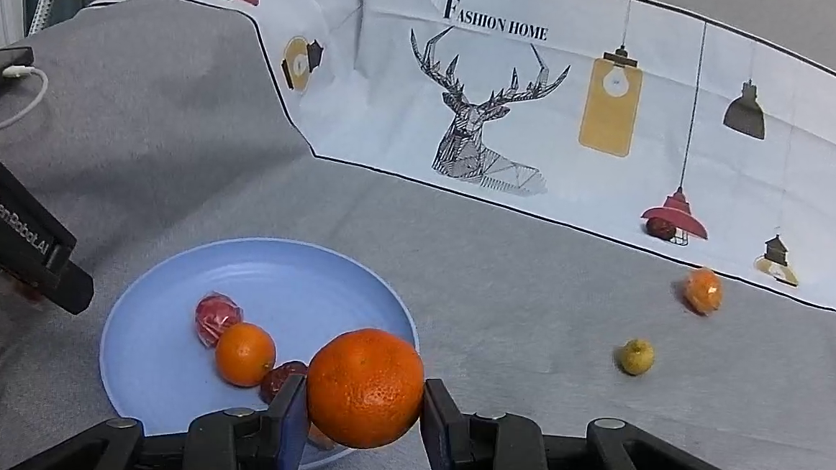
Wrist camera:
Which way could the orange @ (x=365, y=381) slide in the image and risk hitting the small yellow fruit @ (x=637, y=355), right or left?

right

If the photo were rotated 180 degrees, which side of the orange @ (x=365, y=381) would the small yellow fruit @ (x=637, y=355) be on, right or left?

left

